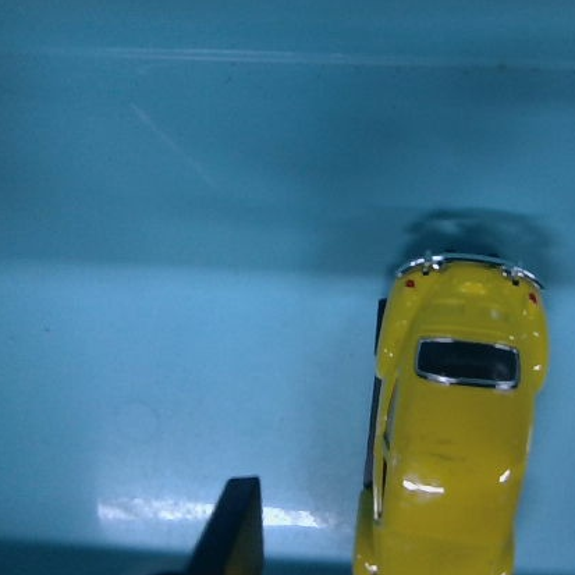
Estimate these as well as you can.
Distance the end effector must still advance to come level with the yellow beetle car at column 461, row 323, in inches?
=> 0.3 in
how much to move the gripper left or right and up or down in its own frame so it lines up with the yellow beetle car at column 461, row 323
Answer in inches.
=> right 0.4 in, then up 1.7 in
